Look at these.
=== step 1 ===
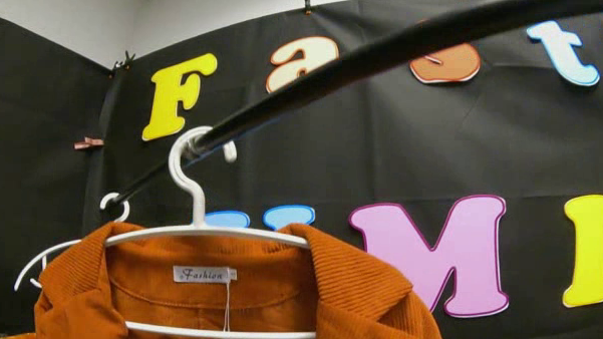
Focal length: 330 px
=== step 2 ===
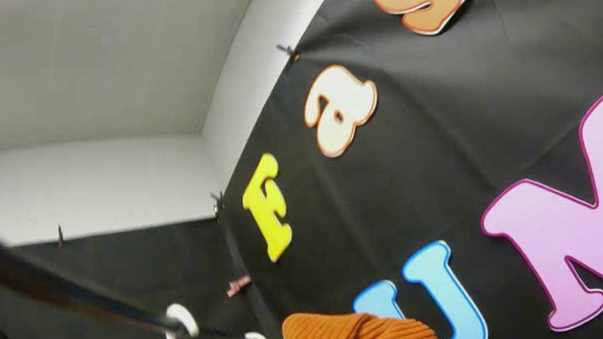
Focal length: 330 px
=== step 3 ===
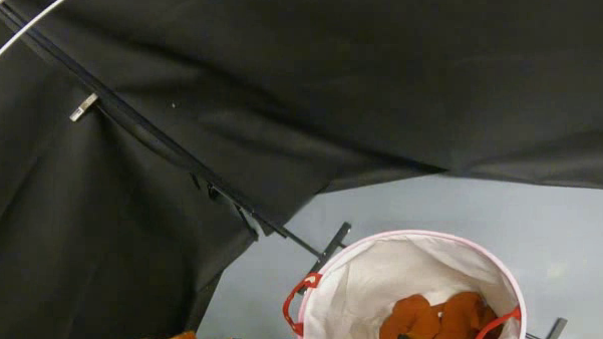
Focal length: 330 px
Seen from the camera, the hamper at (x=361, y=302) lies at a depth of 63 centimeters.
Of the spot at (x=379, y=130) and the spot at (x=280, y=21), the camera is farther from the spot at (x=379, y=130).
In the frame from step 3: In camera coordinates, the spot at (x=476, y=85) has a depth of 57 centimeters.
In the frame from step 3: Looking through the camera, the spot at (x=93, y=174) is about 82 centimeters away.
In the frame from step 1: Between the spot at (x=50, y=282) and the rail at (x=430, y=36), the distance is 33 centimeters.
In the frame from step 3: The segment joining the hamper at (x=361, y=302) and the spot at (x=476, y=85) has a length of 58 centimeters.
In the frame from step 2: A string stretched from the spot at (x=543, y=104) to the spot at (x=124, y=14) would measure 216 centimeters.
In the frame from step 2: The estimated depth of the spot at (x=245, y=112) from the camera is 196 centimeters.
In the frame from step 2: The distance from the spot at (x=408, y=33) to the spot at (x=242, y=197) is 84 centimeters.
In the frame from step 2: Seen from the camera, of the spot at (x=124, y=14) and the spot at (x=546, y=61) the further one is the spot at (x=124, y=14).
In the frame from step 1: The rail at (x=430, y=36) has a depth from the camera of 11 centimeters.
